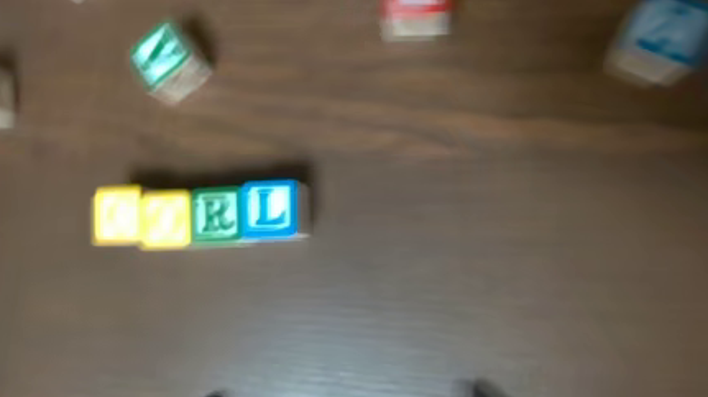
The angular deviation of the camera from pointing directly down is 11 deg.
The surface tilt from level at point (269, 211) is 2 deg.
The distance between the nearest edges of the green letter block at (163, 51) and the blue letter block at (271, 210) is 0.08 m.
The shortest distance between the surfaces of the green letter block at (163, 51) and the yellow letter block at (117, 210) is 0.06 m.
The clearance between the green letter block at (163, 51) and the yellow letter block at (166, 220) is 0.06 m.
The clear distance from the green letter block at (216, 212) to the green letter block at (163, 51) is 0.06 m.
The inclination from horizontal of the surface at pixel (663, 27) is 4 deg.
